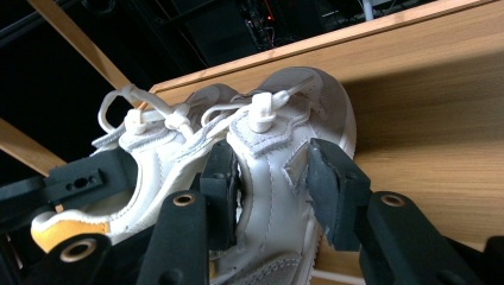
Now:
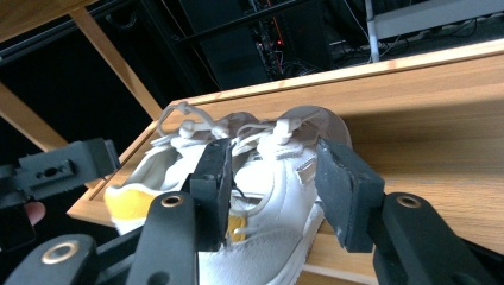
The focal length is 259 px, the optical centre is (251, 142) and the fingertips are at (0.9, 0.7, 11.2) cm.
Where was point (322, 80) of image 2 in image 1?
[319, 44]
